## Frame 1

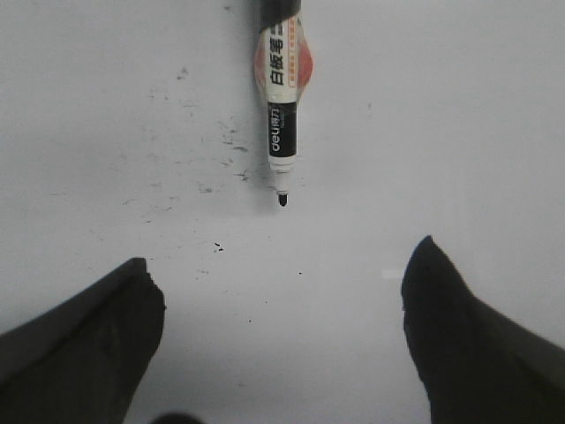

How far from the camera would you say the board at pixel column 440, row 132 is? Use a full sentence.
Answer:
Looking through the camera, the board at pixel column 440, row 132 is about 247 millimeters away.
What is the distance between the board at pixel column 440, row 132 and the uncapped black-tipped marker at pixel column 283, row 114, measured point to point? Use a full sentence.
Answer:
The distance of the board at pixel column 440, row 132 from the uncapped black-tipped marker at pixel column 283, row 114 is about 96 millimeters.
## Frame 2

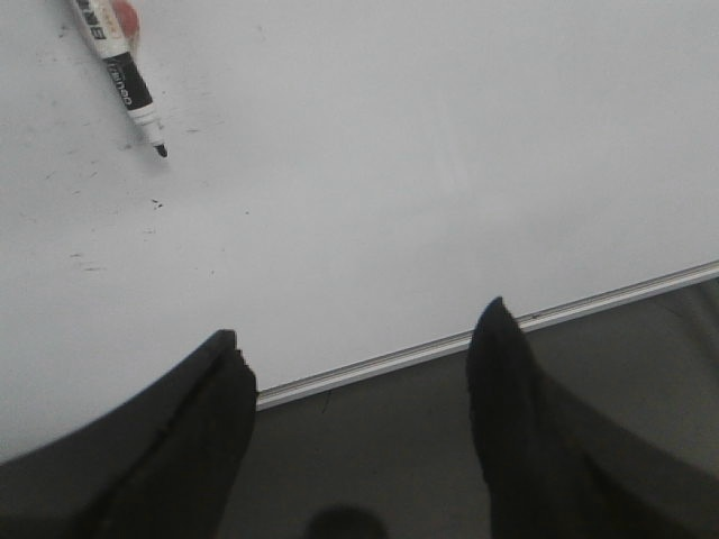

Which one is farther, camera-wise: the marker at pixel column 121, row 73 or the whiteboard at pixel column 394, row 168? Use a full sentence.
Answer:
For the marker at pixel column 121, row 73 versus the whiteboard at pixel column 394, row 168, the deeper object is the whiteboard.
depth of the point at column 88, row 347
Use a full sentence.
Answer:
Measured from the camera, the point at column 88, row 347 is 381 millimeters away.
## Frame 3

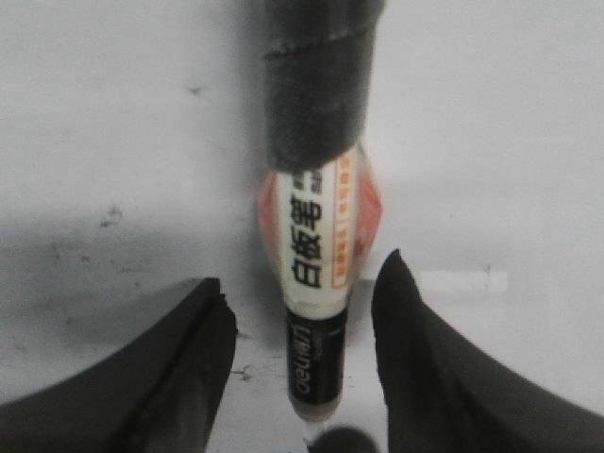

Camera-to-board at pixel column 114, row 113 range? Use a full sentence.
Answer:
The depth of the board at pixel column 114, row 113 is 109 millimeters.
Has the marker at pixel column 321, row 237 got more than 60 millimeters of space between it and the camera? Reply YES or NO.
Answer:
YES
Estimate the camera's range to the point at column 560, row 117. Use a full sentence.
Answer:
The photo places the point at column 560, row 117 at a depth of 110 millimeters.
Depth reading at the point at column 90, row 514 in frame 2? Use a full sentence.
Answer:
The point at column 90, row 514 in frame 2 is at a depth of 61 millimeters.
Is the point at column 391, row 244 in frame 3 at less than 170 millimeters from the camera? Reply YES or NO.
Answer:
YES
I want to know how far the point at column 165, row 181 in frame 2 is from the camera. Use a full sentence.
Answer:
Measured from the camera, the point at column 165, row 181 in frame 2 is 339 millimeters away.
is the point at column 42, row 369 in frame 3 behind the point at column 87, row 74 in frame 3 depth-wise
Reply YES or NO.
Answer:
YES
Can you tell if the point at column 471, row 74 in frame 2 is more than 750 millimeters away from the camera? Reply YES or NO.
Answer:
NO
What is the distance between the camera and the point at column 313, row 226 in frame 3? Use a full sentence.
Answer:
The distance from the camera to the point at column 313, row 226 in frame 3 is 91 millimeters.
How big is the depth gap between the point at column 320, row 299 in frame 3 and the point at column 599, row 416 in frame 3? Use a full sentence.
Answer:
The range offset of the point at column 320, row 299 in frame 3 beyond the point at column 599, row 416 in frame 3 is 33 millimeters.
